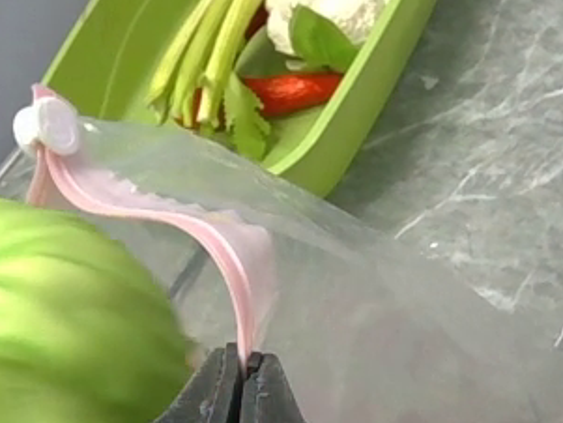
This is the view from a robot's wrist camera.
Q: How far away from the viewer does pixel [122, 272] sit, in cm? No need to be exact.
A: about 17 cm
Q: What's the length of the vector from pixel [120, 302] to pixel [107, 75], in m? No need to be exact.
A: about 0.56 m
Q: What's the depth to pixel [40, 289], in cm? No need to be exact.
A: about 16 cm
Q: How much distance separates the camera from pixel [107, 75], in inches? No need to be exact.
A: about 27 in
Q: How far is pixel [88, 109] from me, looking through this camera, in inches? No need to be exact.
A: about 27 in
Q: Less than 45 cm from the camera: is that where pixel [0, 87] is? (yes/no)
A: no
